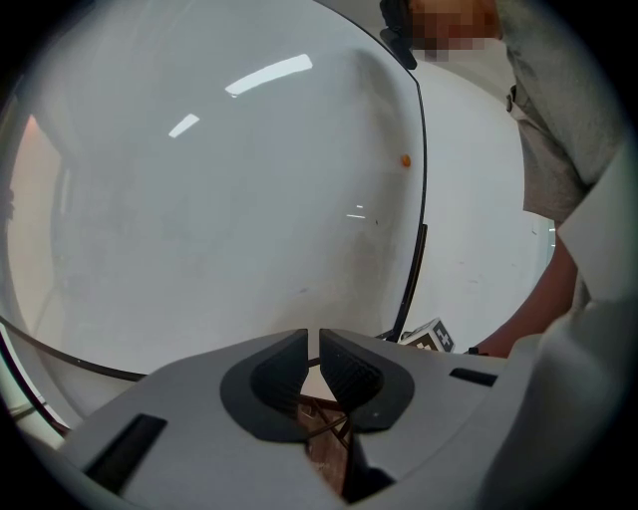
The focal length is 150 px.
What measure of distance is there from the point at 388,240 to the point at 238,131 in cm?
30.6

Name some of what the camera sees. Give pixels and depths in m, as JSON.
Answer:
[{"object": "board", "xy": [220, 200], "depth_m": 0.140}]

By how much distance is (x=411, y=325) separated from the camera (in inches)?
15.35

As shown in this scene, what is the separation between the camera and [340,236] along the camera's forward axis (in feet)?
0.75

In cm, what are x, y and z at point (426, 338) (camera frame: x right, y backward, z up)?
(16.6, -18.4, -12.8)

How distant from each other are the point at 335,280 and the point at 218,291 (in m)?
0.17

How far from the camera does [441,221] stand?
390 mm

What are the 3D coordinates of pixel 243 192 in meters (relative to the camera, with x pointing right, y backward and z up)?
(-0.083, -0.150, 0.070)

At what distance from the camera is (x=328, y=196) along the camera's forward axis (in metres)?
0.20

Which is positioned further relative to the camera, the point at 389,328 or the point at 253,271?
the point at 389,328

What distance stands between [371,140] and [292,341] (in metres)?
0.32

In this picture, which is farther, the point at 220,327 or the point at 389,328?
the point at 389,328

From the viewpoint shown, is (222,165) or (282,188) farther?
(282,188)

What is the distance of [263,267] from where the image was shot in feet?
0.58

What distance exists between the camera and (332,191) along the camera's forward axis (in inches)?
8.14

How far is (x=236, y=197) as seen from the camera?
0.15m

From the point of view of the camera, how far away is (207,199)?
13.3cm

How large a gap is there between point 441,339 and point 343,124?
1.223ft
